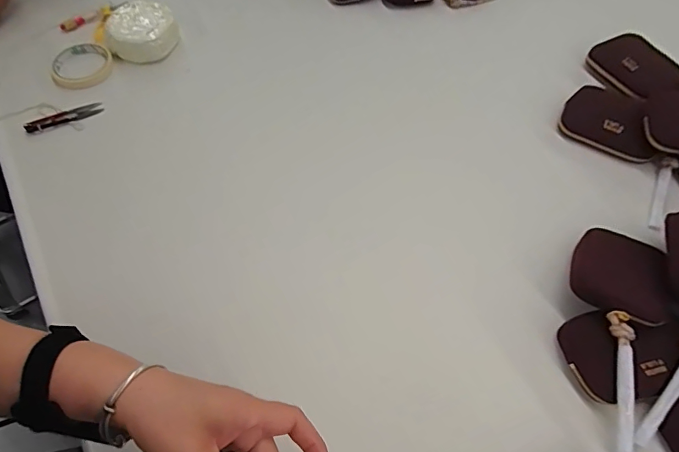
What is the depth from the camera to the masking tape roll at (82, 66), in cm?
64.4
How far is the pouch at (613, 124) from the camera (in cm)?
53.0
